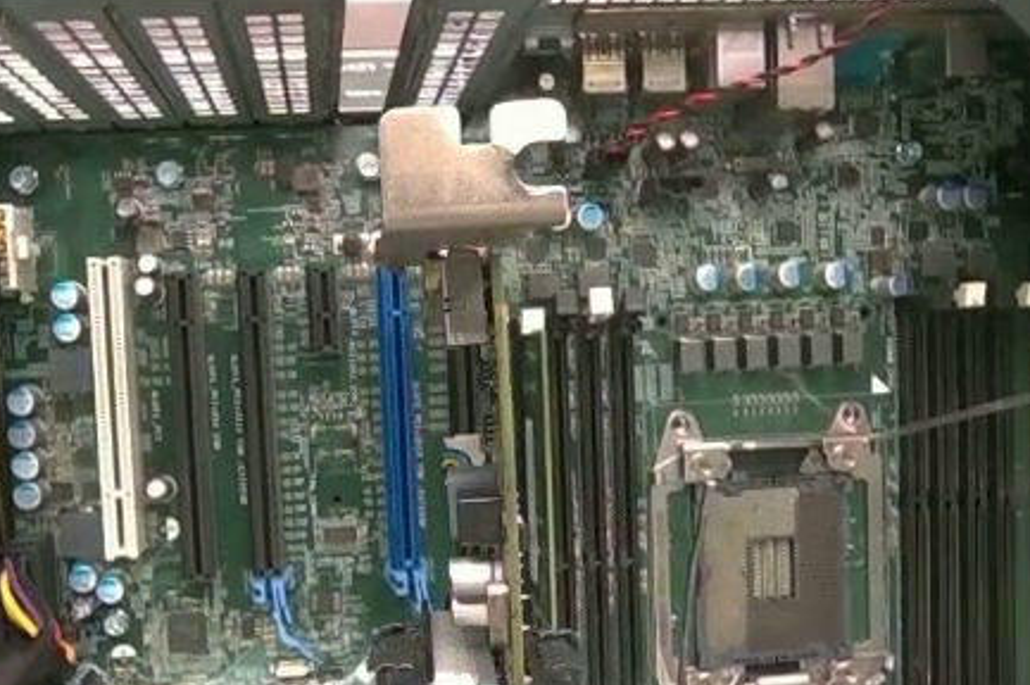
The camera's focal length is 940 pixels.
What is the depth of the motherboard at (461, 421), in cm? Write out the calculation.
Real size ≈ 27.2 cm
Endpoints: (10, 449), (901, 395)
Size in the image = sqrt((901 - 10)^2 + (449 - 395)^2) = 893 px
Depth = focal length * real size / size in the image = 940 * 27.2 / 893 = 28.6 cm
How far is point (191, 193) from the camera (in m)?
0.275
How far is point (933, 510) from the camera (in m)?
0.298
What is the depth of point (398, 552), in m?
0.278
